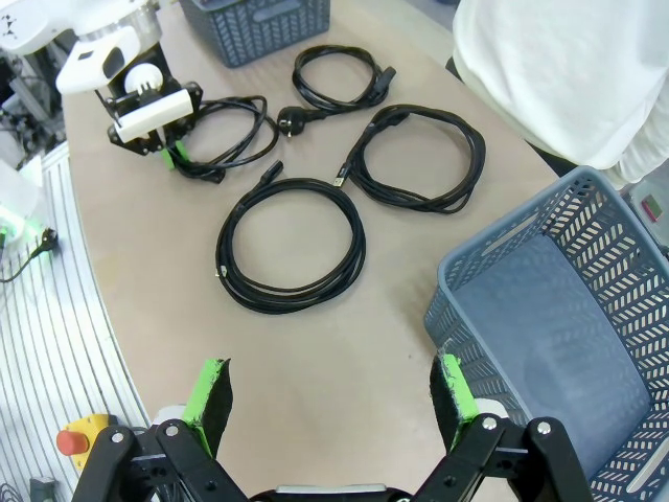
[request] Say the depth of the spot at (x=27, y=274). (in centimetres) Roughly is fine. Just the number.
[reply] 56
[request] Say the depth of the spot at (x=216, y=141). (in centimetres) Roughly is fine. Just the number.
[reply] 49
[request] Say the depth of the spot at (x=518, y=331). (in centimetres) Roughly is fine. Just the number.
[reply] 38
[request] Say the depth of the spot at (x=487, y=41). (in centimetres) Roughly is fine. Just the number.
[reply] 44
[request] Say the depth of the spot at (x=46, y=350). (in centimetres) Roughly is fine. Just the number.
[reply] 50
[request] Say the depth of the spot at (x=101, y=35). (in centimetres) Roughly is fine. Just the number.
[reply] 26
